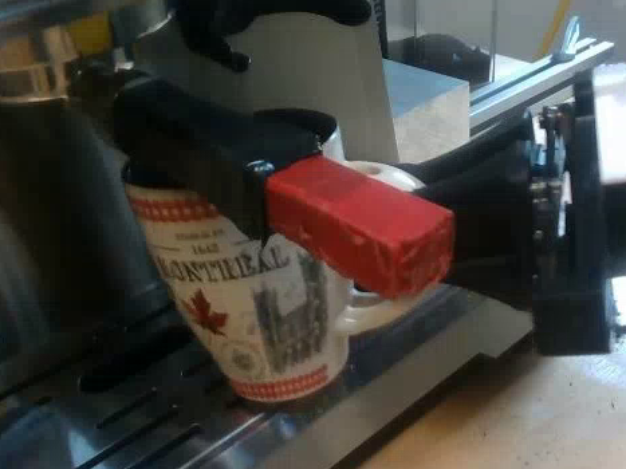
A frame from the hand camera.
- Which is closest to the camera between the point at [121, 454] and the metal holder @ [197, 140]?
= metal holder @ [197, 140]
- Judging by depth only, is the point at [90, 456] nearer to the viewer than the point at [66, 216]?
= Yep.
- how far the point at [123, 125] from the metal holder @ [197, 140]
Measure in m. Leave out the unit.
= 0.034
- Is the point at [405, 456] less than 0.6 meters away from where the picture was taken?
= Yep.
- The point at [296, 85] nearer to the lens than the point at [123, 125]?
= Nope.
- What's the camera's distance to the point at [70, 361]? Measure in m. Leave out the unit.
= 0.364
